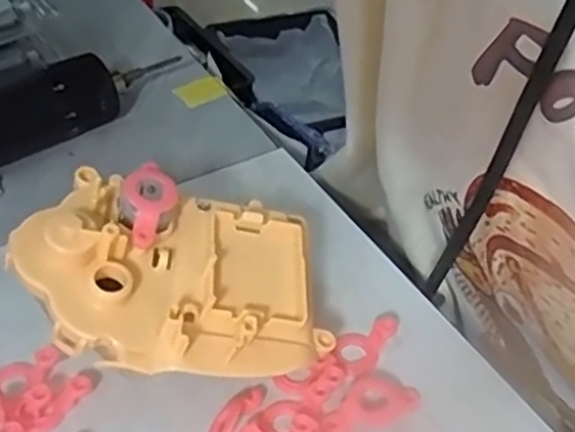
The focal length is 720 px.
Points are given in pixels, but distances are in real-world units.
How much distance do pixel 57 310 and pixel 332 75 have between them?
5.341 ft

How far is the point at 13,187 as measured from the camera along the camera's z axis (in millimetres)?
326

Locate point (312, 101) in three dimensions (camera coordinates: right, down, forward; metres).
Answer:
(0.060, -0.271, 1.712)

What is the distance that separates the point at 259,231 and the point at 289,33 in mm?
1671

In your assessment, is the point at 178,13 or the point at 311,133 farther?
the point at 178,13

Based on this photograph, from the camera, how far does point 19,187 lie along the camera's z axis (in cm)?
32.7

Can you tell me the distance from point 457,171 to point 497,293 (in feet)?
0.184

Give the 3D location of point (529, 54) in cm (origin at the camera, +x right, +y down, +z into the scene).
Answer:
(7.0, -4.6, 20.5)

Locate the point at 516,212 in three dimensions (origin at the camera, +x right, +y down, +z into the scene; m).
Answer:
(0.074, -0.001, 0.233)

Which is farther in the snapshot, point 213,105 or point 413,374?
point 213,105

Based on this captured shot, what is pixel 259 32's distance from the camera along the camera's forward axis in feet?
6.027

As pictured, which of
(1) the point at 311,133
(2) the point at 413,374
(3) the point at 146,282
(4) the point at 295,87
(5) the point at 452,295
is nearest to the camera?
(3) the point at 146,282

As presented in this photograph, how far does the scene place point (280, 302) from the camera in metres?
0.239

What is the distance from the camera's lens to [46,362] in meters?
0.246

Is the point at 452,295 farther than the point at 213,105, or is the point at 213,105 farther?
the point at 213,105

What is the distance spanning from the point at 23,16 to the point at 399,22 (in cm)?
22.7

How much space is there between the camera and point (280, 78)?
1757 mm

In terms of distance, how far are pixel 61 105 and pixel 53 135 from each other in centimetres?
1.5

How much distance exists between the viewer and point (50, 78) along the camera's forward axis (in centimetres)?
33.9

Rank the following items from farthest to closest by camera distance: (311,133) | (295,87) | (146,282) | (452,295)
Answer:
(295,87), (311,133), (452,295), (146,282)

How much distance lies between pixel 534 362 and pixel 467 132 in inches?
4.31

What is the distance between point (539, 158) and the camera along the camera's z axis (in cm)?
21.5

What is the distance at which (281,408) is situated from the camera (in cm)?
24.3
